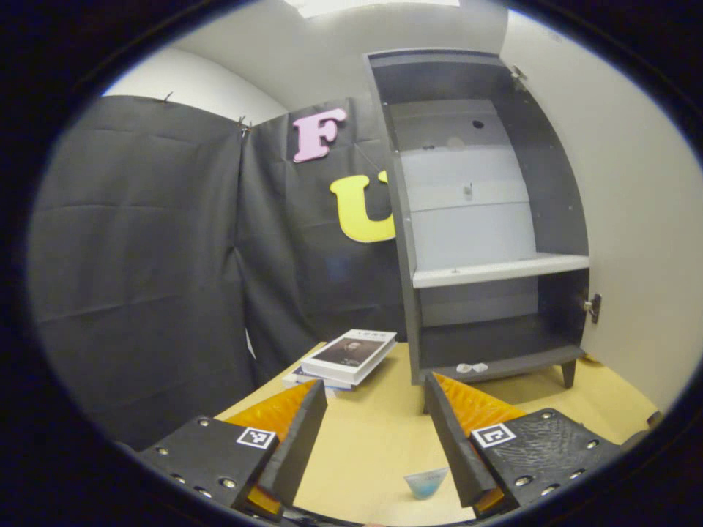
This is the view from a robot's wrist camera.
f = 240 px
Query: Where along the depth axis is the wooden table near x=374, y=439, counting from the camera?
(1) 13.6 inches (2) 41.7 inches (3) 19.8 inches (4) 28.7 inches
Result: (1) 13.6 inches
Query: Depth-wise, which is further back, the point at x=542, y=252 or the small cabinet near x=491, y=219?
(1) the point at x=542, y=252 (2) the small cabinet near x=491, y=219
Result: (2) the small cabinet near x=491, y=219
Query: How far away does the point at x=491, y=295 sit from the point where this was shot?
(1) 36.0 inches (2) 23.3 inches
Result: (2) 23.3 inches
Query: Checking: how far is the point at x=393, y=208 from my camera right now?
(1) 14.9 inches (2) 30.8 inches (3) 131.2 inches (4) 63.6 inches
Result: (1) 14.9 inches
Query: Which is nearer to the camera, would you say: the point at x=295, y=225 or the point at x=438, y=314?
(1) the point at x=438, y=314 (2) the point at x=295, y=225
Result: (1) the point at x=438, y=314
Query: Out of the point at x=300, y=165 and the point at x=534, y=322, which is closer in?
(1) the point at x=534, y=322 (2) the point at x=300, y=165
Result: (1) the point at x=534, y=322
